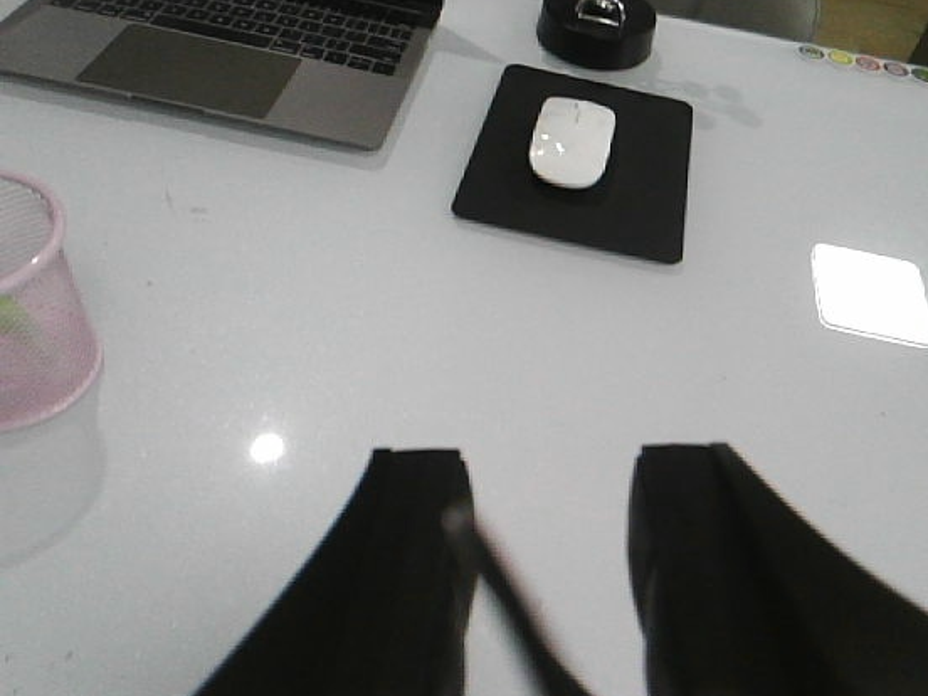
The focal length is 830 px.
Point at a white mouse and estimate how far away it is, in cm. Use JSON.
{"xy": [574, 128], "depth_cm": 62.1}
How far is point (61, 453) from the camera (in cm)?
40.8
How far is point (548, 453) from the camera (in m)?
0.449
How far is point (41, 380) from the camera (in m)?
0.402
